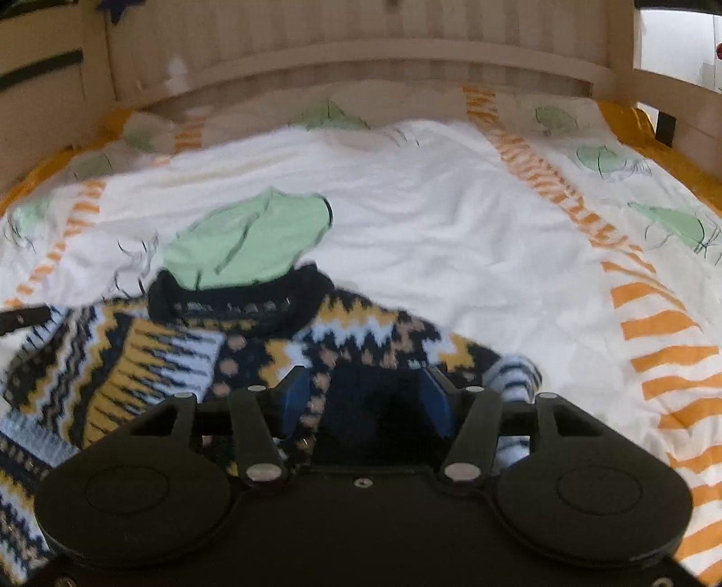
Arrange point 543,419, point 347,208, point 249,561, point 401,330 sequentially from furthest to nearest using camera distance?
1. point 347,208
2. point 401,330
3. point 543,419
4. point 249,561

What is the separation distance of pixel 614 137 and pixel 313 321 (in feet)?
2.776

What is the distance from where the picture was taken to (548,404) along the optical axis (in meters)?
0.082

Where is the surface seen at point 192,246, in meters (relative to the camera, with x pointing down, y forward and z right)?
(-0.062, 0.377, -0.214)

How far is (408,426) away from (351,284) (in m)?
0.144

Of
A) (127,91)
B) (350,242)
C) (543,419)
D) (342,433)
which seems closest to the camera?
(543,419)

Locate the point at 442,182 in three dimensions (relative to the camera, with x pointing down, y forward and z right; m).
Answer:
(-0.144, 0.401, 0.096)

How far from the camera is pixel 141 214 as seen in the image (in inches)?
18.79

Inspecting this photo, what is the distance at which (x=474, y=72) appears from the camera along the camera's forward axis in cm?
82.5

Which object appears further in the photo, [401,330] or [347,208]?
[347,208]

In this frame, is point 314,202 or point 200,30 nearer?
point 314,202

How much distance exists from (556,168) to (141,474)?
0.618 meters

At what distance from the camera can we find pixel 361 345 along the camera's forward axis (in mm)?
215

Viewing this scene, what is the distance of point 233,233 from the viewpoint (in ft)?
1.247

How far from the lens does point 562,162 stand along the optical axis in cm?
49.3

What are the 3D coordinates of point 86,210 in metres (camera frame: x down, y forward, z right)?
(-0.174, 0.488, -0.561)

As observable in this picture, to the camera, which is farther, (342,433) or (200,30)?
(200,30)

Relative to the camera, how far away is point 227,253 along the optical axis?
1.162 feet

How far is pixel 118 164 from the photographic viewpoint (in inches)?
27.47

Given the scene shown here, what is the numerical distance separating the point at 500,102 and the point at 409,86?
0.828 feet

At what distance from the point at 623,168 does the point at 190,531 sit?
73.5 centimetres

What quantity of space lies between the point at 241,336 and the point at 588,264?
0.274 metres

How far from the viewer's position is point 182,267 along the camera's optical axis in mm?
342
